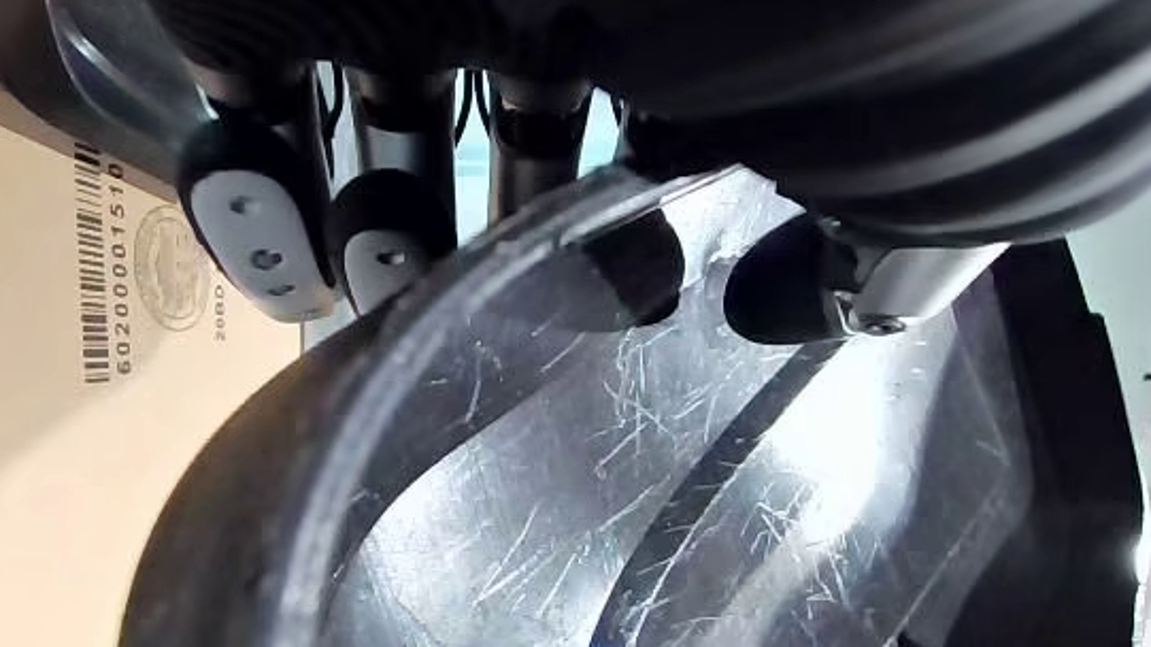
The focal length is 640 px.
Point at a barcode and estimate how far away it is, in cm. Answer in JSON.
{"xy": [96, 352], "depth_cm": 27.7}
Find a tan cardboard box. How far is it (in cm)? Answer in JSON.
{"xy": [54, 345], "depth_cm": 25.6}
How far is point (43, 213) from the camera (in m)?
0.247
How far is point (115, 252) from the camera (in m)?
0.284
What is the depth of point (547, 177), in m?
0.100
